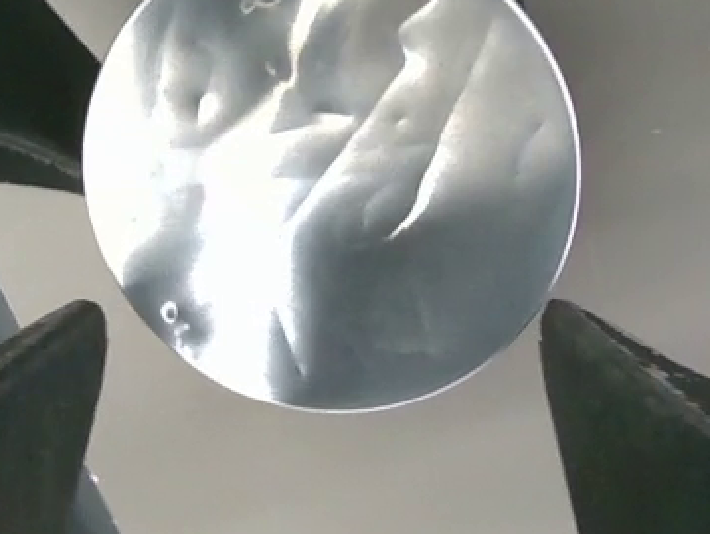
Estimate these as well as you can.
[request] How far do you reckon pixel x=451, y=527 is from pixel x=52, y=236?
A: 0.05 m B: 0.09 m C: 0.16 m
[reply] C: 0.16 m
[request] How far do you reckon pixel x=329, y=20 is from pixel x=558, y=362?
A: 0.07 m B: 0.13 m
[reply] A: 0.07 m
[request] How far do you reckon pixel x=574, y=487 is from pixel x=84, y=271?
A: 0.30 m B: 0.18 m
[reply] B: 0.18 m
